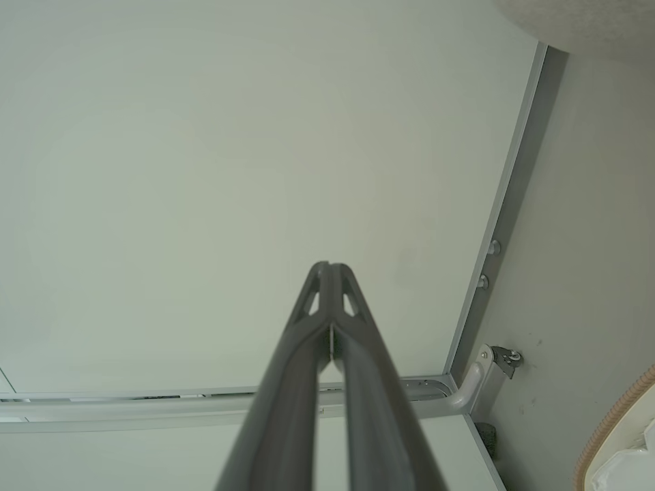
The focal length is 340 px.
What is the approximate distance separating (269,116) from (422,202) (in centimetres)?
33.9

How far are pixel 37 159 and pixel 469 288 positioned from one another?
0.907 metres

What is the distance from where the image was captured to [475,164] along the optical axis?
0.649 m

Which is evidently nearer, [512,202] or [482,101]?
[482,101]

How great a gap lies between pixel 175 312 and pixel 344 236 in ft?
1.354

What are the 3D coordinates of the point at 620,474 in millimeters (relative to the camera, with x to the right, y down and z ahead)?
(344, 269, 379)

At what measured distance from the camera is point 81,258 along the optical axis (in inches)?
25.40

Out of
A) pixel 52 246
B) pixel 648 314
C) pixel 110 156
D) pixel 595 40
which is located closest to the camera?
pixel 595 40

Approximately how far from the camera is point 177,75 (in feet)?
1.721

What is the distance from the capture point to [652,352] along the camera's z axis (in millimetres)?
454

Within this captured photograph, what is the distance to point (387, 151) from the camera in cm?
62.2

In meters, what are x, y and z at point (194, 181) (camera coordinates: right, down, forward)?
(-0.243, -0.117, 0.606)

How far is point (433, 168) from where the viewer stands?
64.6 cm

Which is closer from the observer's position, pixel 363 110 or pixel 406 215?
pixel 363 110

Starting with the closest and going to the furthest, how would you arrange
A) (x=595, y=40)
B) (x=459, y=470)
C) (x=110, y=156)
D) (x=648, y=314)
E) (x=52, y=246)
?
(x=595, y=40) → (x=648, y=314) → (x=110, y=156) → (x=52, y=246) → (x=459, y=470)

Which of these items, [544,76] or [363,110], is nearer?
[363,110]

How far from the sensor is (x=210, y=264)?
0.690 metres

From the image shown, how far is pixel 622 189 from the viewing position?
49.7 cm

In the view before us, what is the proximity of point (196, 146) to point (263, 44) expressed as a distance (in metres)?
0.201

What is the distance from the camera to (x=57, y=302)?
68.6 centimetres

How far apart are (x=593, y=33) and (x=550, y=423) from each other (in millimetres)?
690

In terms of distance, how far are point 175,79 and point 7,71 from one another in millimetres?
256

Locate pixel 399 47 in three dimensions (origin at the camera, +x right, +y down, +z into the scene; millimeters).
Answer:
(117, -323, 541)
